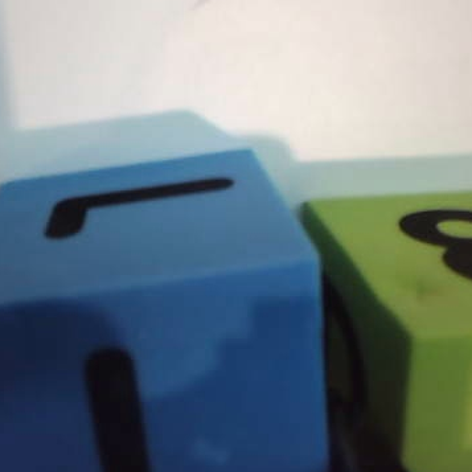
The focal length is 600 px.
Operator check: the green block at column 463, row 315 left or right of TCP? right
